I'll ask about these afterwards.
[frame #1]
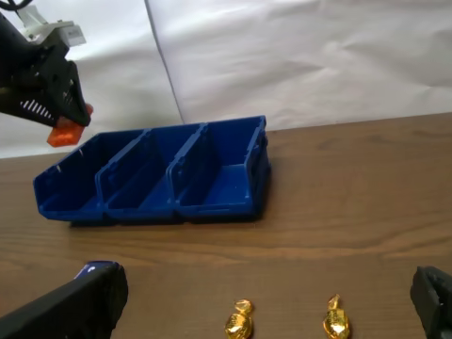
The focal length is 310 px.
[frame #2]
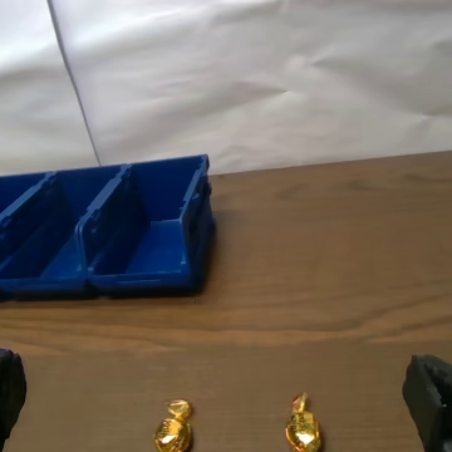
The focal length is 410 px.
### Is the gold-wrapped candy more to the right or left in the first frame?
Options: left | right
right

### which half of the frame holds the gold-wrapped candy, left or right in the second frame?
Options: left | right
right

